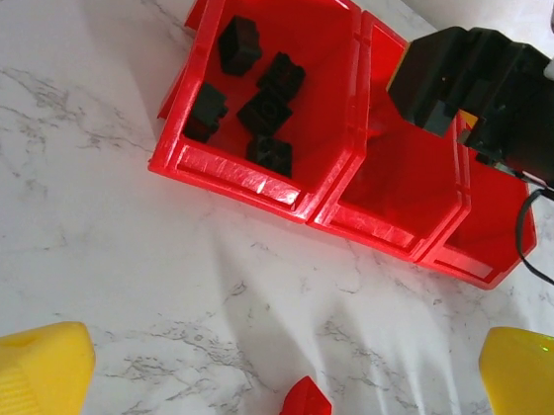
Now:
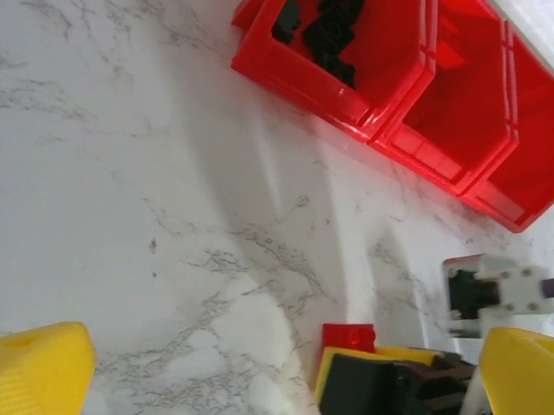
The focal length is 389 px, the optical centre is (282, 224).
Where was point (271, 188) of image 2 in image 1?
[202, 280]
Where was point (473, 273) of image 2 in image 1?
moved
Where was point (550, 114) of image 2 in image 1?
hidden
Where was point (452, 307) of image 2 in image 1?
moved
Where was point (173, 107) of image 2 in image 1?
[91, 212]
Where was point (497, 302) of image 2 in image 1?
moved
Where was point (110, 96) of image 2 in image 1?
[20, 212]
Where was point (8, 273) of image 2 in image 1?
out of view
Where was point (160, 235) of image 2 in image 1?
hidden
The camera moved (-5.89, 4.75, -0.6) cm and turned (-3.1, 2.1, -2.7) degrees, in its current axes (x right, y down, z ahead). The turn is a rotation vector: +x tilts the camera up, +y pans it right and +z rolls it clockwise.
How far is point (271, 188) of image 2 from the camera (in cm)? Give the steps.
In image 1: (202, 280)
Lens distortion: small
With the camera's turn undone = (202, 280) rotated by (3.1, -2.1, 2.7) degrees = (185, 255)
Shift in x = 185 − 271 = -86 px
Pixels from centre = 185 − 282 = -97 px
Depth = (focal length × move right − pixels from centre × move ahead) ÷ shift = (389 × (-5.89) − (-97) × (-0.6)) ÷ (-86) = (-2291.21 − 58.2) ÷ (-86) = -2349.41 ÷ (-86) = 27.3 cm
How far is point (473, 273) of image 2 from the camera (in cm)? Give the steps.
In image 1: it moved, so can't triangulate
Depth ≈ 18.6 cm
